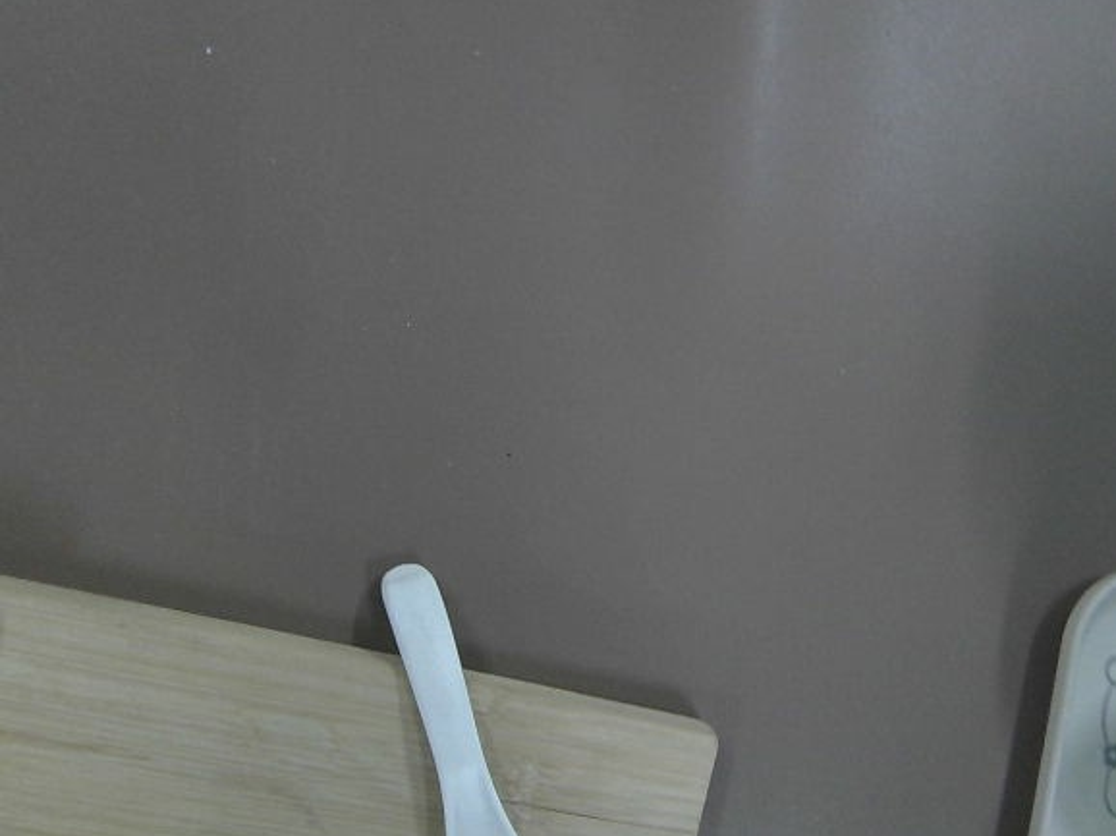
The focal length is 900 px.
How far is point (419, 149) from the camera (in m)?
0.29
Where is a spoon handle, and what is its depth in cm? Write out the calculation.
Location: (410, 587)
Endpoints: (402, 567), (466, 771)
Apparent size = √((466 - 402)² + (771 - 567)²) = 214 px
Physical size ≈ 6.5 cm
Depth = focal length · physical size / apparent size = 900 · 6.5 / 214 = 27.3 cm
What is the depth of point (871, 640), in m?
0.33
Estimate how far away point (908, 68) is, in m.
0.34
